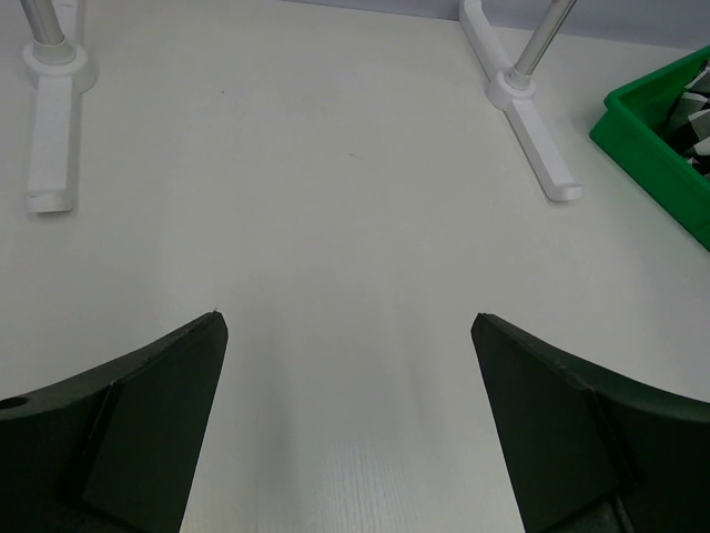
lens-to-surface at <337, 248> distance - 41.7 cm
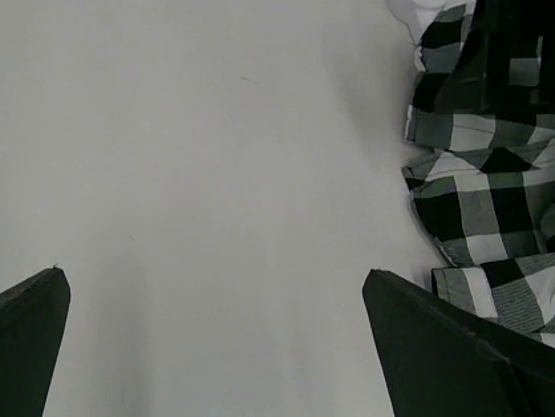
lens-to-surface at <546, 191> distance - 48.9 cm
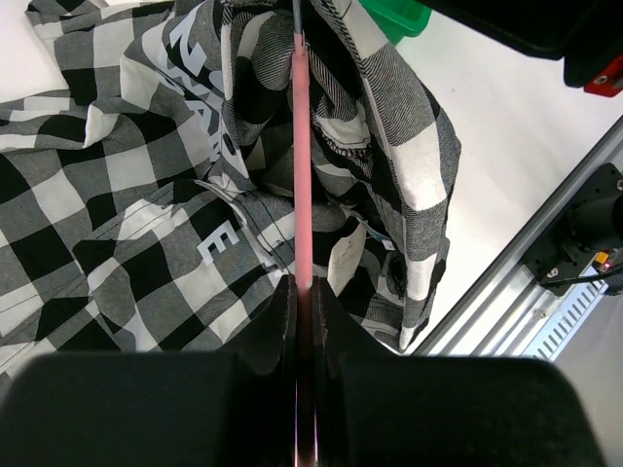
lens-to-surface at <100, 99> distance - 36.0 cm
